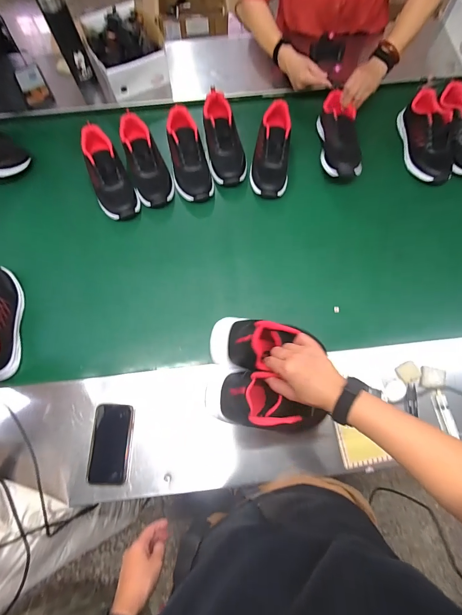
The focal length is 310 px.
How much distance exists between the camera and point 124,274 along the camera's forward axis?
0.801 m

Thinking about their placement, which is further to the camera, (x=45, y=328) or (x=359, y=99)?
(x=359, y=99)

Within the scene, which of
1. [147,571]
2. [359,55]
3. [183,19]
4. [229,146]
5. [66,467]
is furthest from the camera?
[183,19]

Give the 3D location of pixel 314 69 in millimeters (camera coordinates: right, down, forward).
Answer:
(228, -648, 854)

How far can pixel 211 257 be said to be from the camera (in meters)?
0.805

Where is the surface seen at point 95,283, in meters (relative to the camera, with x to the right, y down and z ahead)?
(-0.340, -0.060, 0.787)

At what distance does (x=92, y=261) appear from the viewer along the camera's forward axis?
814 mm

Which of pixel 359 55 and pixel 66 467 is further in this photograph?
pixel 359 55

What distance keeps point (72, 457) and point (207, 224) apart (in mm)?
629

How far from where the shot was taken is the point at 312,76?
0.859 metres

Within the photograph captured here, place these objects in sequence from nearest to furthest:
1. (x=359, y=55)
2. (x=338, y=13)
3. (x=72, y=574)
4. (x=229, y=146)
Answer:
(x=229, y=146)
(x=338, y=13)
(x=359, y=55)
(x=72, y=574)

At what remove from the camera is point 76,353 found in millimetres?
730

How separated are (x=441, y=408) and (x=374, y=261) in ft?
1.145

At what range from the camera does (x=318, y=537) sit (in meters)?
0.337

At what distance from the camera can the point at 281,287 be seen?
760mm

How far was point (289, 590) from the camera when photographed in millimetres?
254

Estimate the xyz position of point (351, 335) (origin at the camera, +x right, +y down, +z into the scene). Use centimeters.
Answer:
(28.7, 6.6, 75.0)

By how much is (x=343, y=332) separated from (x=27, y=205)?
92.2 cm

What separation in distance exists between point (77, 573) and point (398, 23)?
2.073 meters

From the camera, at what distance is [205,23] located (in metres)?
1.435

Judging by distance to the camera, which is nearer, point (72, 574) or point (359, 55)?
point (359, 55)

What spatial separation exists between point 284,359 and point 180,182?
0.600m

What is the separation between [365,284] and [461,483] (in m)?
0.477
